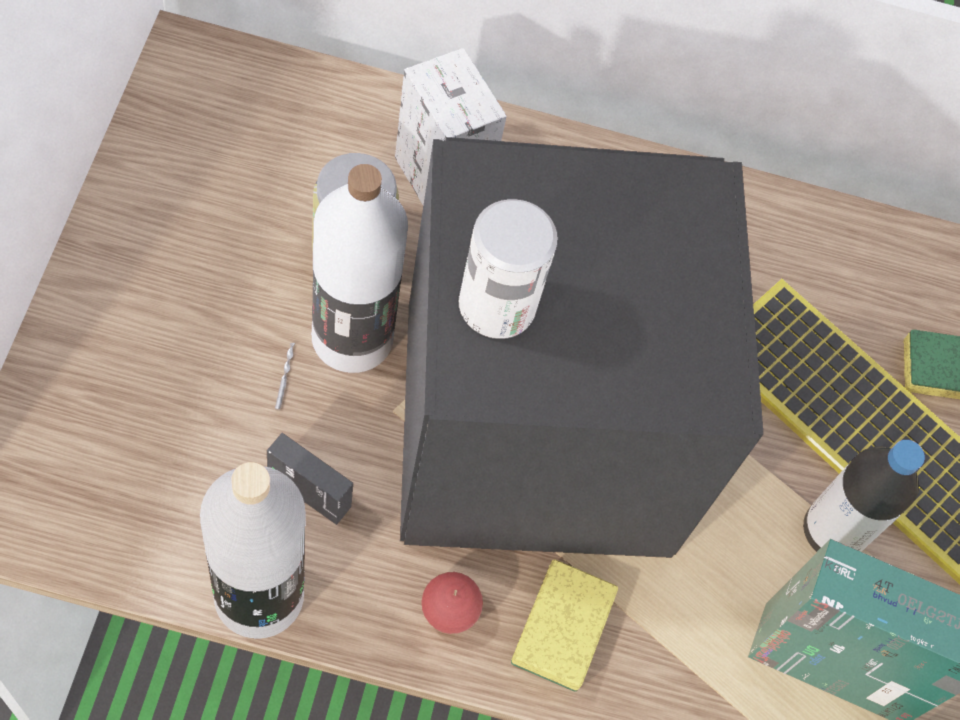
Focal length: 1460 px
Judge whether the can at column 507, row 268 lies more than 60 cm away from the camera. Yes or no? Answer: yes
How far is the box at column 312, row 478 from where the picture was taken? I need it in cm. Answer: 143 cm
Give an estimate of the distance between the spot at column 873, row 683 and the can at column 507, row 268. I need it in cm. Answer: 58 cm
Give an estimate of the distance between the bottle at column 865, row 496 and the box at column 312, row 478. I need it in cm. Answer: 53 cm
